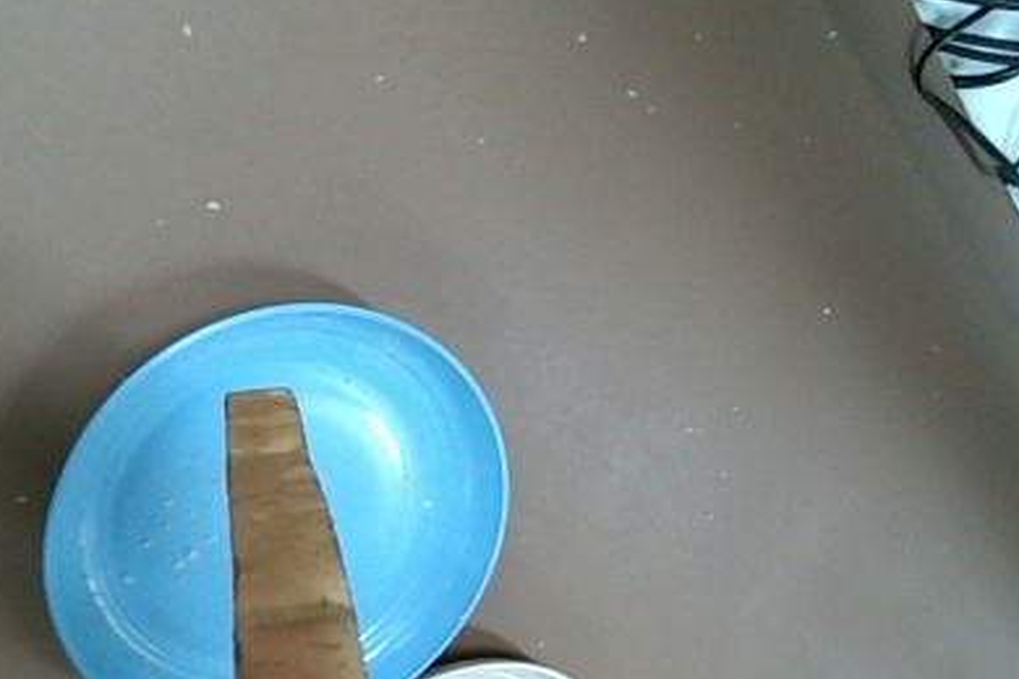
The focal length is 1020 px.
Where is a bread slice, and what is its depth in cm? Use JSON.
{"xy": [296, 607], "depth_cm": 14.5}
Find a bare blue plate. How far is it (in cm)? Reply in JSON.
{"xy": [139, 557], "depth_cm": 40.8}
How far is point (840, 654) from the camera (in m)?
0.646
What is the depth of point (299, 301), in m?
0.405
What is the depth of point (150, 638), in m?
0.422
